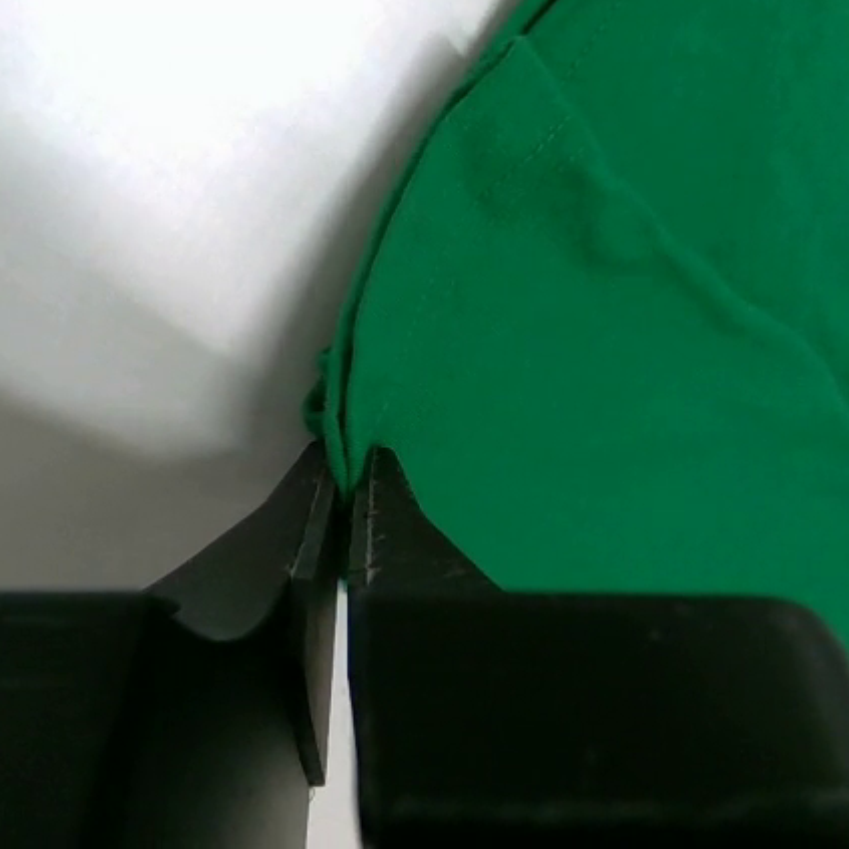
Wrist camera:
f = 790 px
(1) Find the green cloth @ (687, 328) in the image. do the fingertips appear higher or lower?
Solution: Lower
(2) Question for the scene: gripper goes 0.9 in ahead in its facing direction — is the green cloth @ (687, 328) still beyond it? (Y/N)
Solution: Y
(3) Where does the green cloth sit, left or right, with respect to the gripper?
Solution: Right
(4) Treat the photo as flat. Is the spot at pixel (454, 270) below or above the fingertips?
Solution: Above
